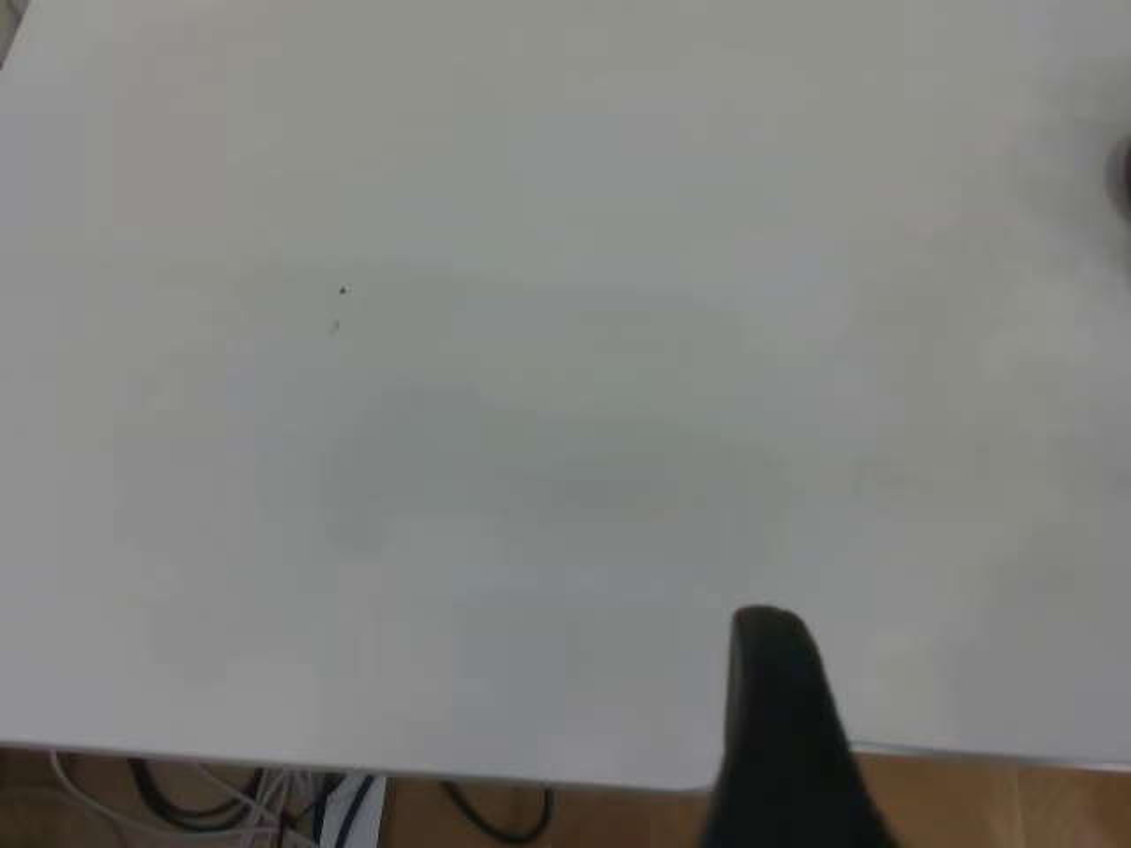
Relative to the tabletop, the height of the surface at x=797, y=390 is 0.0 cm.
